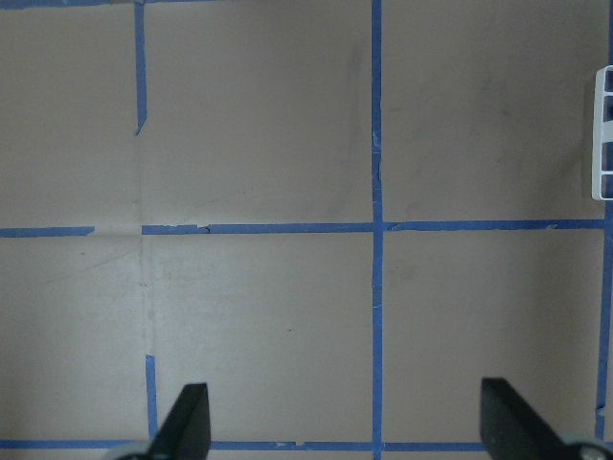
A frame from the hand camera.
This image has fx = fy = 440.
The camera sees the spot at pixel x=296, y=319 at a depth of 19 inches.
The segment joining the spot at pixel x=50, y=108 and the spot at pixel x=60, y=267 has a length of 7 inches.
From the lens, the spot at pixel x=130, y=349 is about 19 inches away.
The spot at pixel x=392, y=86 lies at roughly 18 inches from the camera.
